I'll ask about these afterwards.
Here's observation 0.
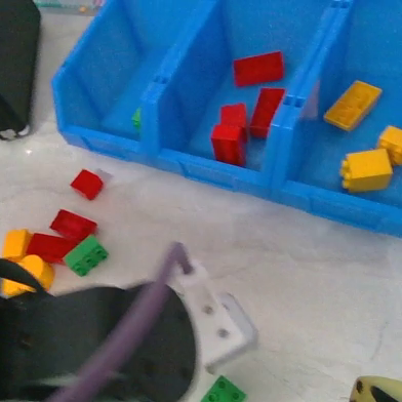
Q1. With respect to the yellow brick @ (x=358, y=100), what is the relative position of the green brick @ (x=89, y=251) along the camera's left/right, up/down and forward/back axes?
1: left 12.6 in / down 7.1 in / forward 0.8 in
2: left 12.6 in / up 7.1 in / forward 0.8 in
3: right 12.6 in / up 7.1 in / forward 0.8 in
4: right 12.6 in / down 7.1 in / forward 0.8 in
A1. 1: left 12.6 in / down 7.1 in / forward 0.8 in

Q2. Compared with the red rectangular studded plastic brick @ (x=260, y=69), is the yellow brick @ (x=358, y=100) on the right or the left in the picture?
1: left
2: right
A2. 2: right

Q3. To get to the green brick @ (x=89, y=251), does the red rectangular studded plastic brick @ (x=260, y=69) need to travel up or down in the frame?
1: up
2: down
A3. 2: down

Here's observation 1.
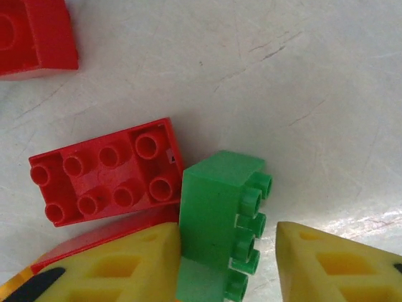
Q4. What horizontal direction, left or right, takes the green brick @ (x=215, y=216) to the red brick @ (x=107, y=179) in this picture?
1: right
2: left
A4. 2: left

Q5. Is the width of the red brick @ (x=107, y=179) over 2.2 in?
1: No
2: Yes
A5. 1: No

